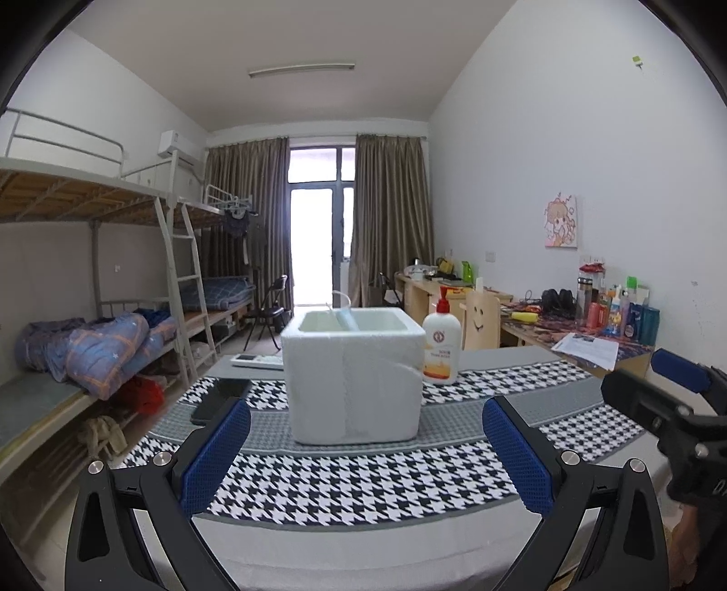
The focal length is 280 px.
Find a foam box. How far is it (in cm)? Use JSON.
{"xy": [355, 377], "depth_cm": 33.7}
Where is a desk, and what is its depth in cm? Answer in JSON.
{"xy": [364, 536], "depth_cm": 21.1}
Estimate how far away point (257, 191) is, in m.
3.44
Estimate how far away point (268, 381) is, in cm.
55.2
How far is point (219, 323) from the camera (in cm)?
291.0
